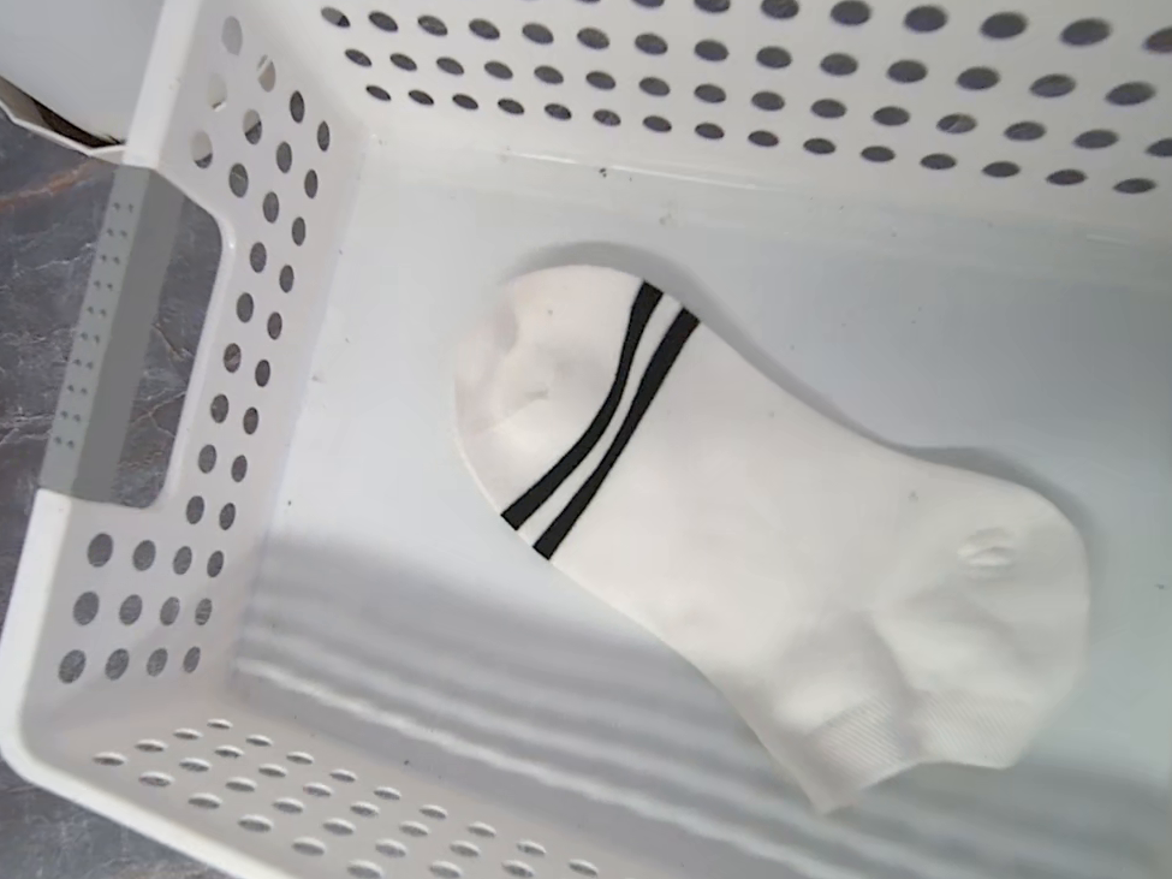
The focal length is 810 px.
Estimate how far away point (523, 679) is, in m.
0.245
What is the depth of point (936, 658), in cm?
20.8
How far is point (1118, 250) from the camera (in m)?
0.209
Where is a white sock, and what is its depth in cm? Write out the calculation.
Position in the image: (864, 586)
Opposite edges: (520, 278), (1028, 742)
Span in the image = sqrt((1028 - 520)^2 + (742 - 278)^2) = 688 px
True span ≈ 18.0 cm
Depth = focal length * true span / span in the image = 810 * 18.0 / 688 = 21.2 cm
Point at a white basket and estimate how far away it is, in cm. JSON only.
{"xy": [303, 671], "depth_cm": 26.5}
